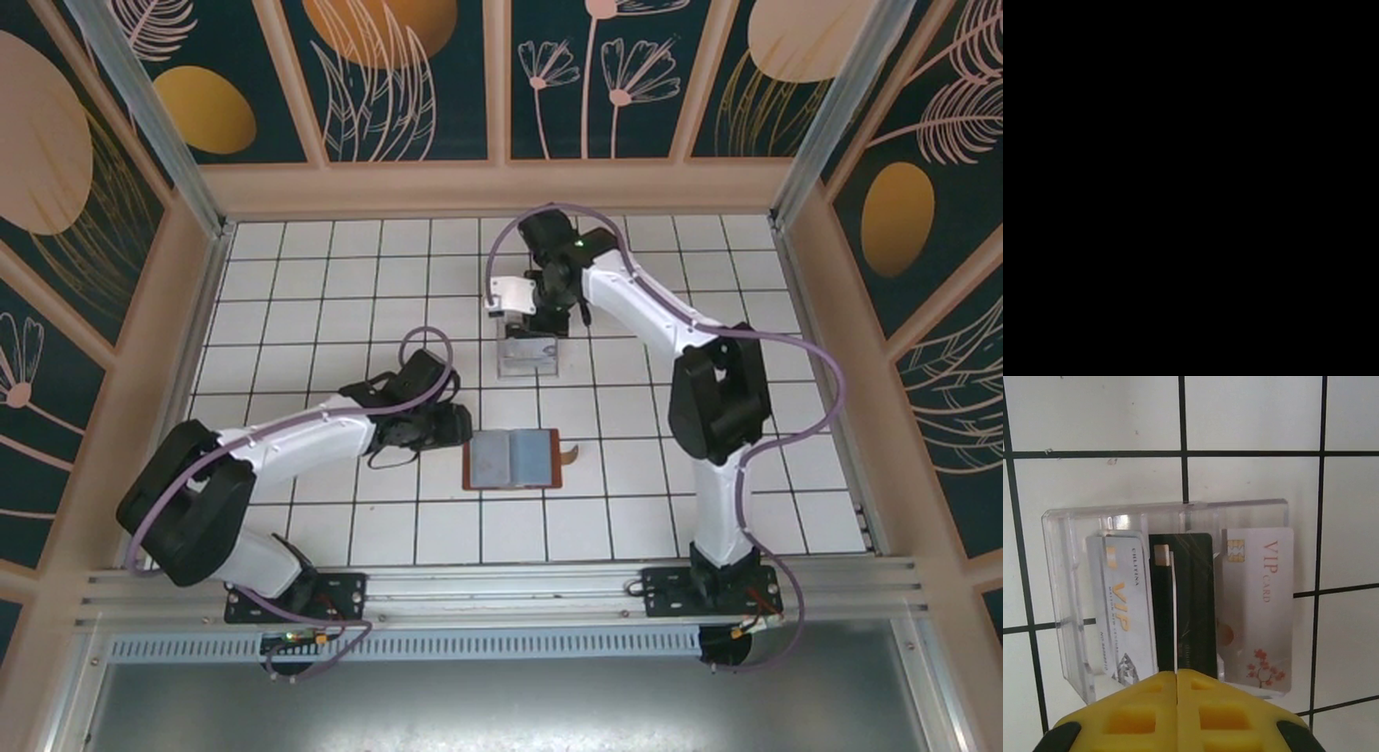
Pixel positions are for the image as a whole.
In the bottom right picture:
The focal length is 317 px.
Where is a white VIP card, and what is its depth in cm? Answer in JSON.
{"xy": [1259, 608], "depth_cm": 16.0}
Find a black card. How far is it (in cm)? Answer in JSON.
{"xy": [1195, 601], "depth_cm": 15.3}
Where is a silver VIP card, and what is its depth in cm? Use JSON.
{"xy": [1123, 632], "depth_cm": 16.9}
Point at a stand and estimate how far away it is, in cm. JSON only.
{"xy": [1066, 584], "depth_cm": 19.0}
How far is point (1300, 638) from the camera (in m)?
0.240
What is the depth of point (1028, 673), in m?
0.195
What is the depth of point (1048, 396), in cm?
17.2
